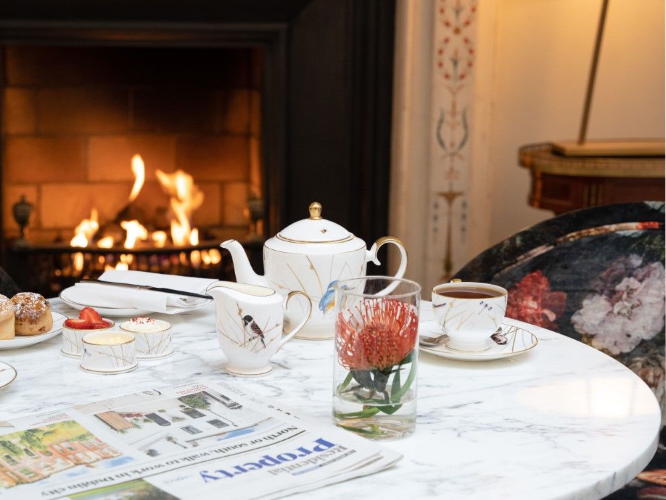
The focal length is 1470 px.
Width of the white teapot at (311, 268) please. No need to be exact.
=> 0.2 metres.
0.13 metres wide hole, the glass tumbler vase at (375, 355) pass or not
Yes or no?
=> Yes.
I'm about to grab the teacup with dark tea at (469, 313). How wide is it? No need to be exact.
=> 0.1 metres.
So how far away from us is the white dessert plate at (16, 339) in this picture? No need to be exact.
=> 1.8 metres.
